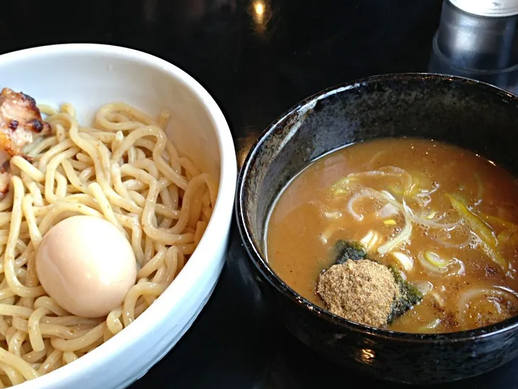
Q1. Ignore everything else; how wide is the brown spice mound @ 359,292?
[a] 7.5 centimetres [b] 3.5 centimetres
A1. b

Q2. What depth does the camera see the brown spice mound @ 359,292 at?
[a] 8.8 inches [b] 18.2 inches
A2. b

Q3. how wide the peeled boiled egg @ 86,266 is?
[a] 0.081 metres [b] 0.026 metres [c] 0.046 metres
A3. c

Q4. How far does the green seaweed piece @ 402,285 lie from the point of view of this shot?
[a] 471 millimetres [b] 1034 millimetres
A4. a

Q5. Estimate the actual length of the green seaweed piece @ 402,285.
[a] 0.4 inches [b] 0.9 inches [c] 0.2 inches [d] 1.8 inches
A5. d

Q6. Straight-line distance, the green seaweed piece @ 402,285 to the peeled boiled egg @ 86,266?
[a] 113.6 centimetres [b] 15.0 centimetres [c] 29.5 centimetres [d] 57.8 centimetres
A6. b

